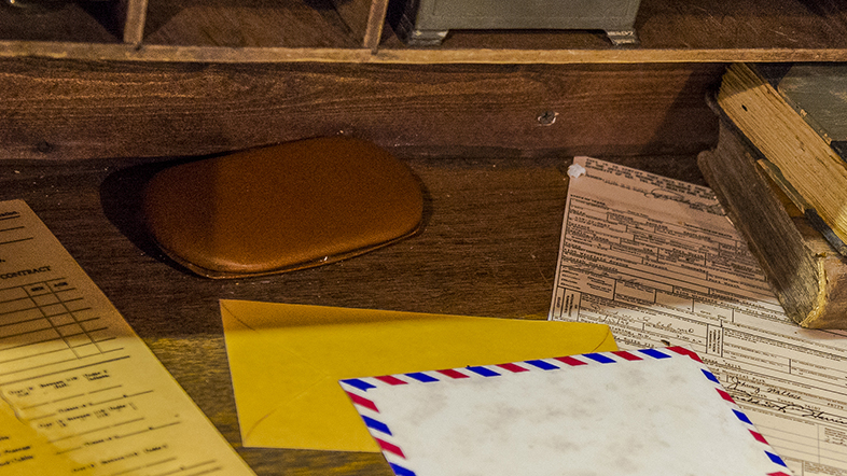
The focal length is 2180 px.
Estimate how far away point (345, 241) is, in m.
1.043
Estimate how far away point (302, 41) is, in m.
0.920
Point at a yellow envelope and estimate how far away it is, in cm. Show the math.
Pixel: (363, 347)
Edges: (234, 380), (611, 331)
Size in pixels = sqrt((611 - 234)^2 + (380 - 331)^2) = 380 px
Actual size ≈ 17.2 cm
Distance = focal length * actual size / size in pixels = 2180 * 17.2 / 380 = 98.7 cm
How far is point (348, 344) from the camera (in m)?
0.997
